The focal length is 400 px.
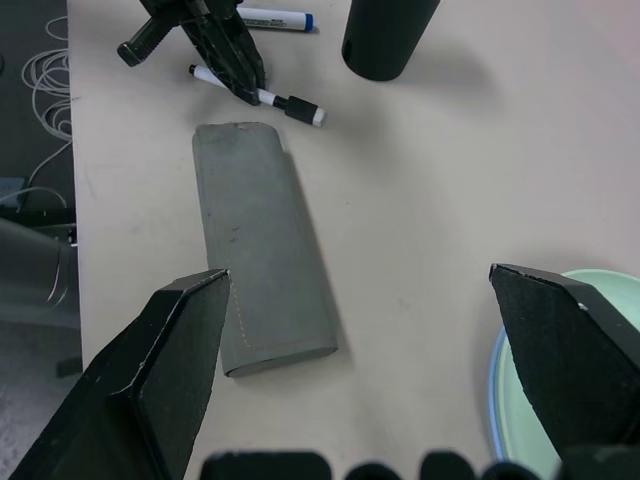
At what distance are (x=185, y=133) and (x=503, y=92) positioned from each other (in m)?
0.30

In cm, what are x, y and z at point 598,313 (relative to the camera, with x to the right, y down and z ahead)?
(4.9, 1.3, 6.8)

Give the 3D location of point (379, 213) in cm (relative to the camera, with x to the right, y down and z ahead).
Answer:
(4.4, -1.9, 27.9)

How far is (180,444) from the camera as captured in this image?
0.239 feet

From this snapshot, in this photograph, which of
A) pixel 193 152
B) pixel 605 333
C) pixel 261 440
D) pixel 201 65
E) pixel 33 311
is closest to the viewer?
pixel 605 333

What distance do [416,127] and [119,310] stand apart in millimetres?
261

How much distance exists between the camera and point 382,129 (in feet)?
1.05

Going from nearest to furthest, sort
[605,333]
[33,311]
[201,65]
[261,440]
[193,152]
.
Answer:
[605,333] < [261,440] < [193,152] < [201,65] < [33,311]

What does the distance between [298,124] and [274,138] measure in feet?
0.15

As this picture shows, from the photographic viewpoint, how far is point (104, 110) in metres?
0.27

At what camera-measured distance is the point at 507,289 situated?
96mm

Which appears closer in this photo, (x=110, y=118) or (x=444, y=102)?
(x=110, y=118)

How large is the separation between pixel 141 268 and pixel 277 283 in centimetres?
8.3

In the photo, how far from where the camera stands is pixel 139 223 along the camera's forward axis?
24.3cm

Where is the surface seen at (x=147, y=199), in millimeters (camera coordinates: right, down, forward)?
(-109, -27, 252)

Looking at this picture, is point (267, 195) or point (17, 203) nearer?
point (267, 195)

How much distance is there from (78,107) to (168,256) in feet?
0.42

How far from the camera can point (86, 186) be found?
242 mm

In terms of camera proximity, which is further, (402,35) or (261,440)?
(402,35)

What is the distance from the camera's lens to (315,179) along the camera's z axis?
28.2cm

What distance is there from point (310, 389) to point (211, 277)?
14.5 cm

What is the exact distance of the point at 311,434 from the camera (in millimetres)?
209

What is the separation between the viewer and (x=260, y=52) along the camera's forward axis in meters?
0.33
